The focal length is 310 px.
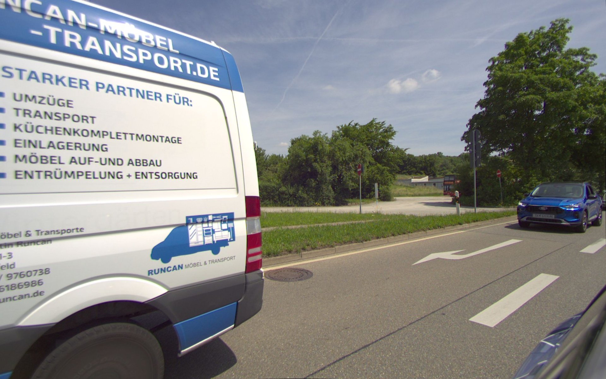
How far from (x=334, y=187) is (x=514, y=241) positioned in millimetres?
17876

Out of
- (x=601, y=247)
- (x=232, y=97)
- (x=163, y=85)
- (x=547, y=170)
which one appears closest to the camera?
(x=163, y=85)

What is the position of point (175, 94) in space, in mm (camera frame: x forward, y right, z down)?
(2208, -874, -617)

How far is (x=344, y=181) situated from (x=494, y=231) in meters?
15.3

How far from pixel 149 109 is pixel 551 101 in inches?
1162

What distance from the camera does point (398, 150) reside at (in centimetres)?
4028

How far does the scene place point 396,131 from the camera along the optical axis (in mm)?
38013

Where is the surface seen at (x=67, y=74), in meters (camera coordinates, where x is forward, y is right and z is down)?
(1.79, -1.32, -0.61)

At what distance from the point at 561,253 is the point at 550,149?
23.3 m

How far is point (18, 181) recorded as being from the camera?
1606mm

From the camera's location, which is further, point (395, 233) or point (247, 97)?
point (395, 233)

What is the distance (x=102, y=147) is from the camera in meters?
1.82

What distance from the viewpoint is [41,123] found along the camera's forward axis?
1684 millimetres

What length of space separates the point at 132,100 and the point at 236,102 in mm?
781

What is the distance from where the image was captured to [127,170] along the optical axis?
6.18 feet

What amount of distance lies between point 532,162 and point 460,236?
2178 cm

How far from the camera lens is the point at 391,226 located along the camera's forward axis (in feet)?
30.6

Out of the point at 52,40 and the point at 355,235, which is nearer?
the point at 52,40

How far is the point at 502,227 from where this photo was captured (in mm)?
11166

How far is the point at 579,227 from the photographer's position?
10.3 m

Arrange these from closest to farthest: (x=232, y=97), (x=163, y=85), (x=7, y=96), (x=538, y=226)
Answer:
(x=7, y=96), (x=163, y=85), (x=232, y=97), (x=538, y=226)

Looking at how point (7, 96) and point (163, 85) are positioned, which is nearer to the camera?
point (7, 96)

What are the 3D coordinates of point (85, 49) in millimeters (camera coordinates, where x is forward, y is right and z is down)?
(1864, -1273, -779)
